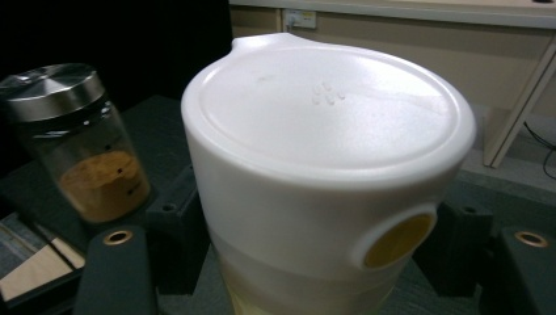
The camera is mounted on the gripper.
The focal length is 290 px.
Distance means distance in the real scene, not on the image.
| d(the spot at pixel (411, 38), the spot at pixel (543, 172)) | 4 feet |
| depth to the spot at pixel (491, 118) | 5 feet |
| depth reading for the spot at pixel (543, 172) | 5 feet |
